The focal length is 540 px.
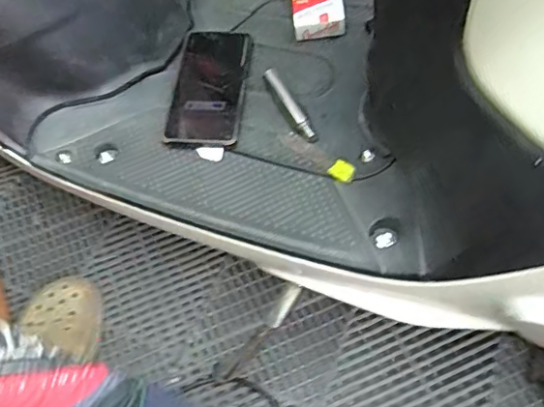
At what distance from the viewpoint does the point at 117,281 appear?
869mm

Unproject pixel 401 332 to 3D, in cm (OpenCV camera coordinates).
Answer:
(18.7, 18.6, 79.1)

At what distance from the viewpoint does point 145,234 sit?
90.6cm

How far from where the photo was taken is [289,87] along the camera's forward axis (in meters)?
0.63

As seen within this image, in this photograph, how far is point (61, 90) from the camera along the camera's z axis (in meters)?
0.59

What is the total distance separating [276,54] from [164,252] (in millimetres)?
395

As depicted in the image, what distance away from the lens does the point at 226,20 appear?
2.318 ft

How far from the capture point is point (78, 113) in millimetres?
617

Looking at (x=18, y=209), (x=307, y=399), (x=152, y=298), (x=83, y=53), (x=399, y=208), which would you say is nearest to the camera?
(x=399, y=208)

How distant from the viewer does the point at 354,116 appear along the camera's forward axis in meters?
0.58

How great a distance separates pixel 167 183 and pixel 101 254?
1.267ft

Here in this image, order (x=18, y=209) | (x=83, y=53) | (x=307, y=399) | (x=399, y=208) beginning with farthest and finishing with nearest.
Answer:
(x=18, y=209)
(x=307, y=399)
(x=83, y=53)
(x=399, y=208)

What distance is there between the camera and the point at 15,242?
914 mm

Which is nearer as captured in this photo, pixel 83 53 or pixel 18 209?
pixel 83 53

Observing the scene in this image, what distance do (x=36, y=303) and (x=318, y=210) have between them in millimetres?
491

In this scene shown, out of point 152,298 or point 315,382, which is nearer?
point 315,382

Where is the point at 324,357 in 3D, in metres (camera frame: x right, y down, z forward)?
(0.076, 0.221, 0.784)

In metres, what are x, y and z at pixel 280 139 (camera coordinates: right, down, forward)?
(0.009, -0.069, 0.583)

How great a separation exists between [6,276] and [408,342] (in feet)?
2.11

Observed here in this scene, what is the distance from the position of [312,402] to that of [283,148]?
37.7cm

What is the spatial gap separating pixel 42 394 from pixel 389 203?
1.110ft

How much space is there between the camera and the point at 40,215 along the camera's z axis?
938mm

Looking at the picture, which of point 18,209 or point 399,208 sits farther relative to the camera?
point 18,209
